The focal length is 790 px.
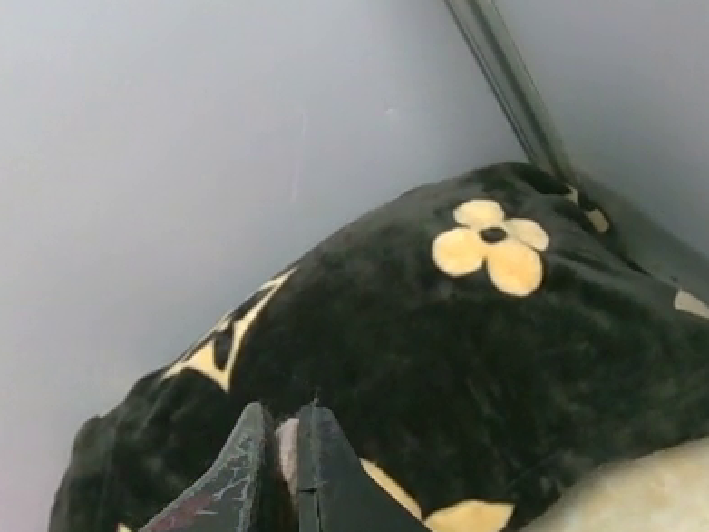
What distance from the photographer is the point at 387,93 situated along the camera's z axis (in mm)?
793

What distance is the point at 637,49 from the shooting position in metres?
0.557

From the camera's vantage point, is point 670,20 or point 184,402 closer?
point 670,20

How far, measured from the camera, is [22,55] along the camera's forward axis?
0.660 meters

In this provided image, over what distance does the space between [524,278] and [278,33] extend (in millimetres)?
329

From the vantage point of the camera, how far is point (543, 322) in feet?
1.879

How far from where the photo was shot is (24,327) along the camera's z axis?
0.766 meters

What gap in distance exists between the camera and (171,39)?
69.9 cm

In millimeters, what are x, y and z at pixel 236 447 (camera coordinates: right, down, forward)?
(-18, 27, 115)

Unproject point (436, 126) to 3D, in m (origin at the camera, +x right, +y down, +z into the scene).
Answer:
(0.084, -0.144, 0.828)

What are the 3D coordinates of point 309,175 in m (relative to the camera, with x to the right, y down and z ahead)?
(-0.047, -0.091, 0.804)

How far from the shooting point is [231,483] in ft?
0.324

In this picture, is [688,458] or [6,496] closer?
[688,458]

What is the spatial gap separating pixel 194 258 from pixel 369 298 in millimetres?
258

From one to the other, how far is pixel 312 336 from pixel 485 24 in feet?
1.165

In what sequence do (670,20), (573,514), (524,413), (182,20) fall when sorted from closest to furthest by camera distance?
1. (670,20)
2. (524,413)
3. (573,514)
4. (182,20)

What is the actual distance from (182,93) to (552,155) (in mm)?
390

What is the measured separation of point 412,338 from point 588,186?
14.36 inches

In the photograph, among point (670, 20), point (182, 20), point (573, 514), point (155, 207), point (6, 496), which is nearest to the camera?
point (670, 20)

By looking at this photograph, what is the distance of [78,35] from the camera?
0.669 metres

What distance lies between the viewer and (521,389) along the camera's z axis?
0.571 meters

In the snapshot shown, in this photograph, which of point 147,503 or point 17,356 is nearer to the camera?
point 147,503

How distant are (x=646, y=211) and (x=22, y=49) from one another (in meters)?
0.578
